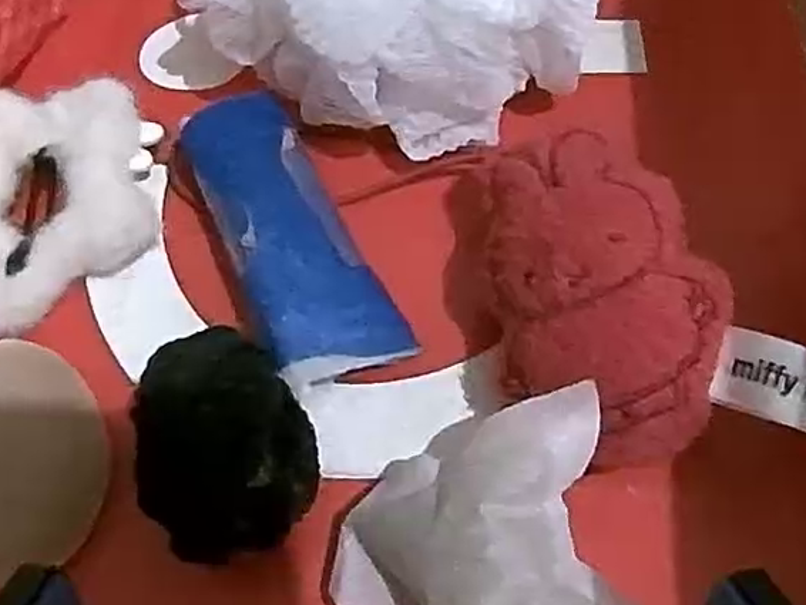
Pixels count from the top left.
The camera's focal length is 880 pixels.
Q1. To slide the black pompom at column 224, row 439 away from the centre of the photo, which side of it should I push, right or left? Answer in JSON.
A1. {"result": "right"}

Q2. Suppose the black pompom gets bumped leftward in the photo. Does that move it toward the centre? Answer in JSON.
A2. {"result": "no"}

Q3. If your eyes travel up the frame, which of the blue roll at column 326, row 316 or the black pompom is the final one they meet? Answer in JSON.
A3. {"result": "the blue roll"}

